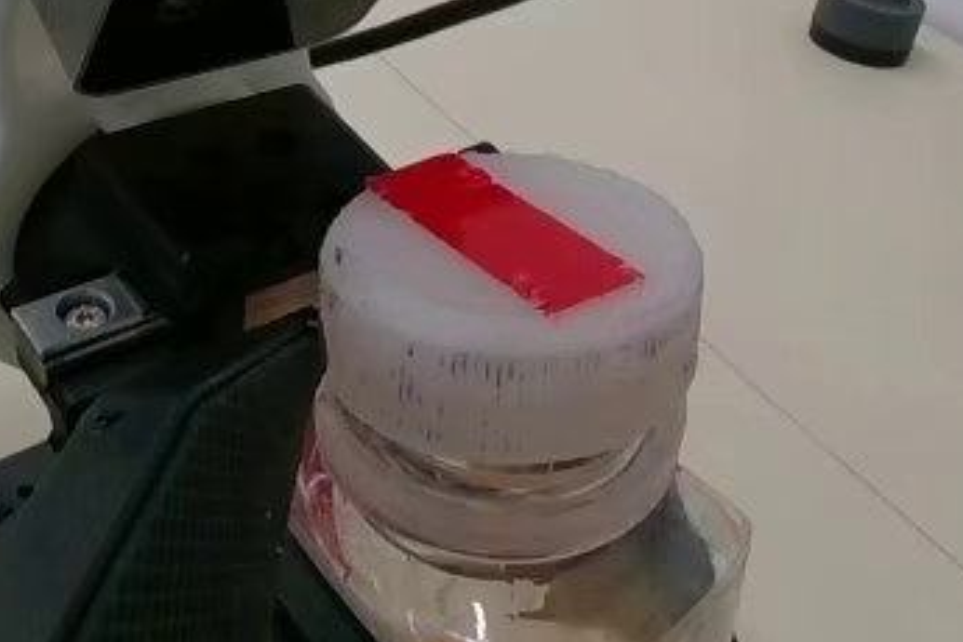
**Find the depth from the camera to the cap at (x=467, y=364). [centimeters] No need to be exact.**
The camera is 10 cm from the cap at (x=467, y=364).

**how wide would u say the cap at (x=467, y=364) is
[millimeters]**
My estimate is 38 mm.

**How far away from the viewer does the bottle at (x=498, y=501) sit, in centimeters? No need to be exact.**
It's roughly 11 cm from the lens.

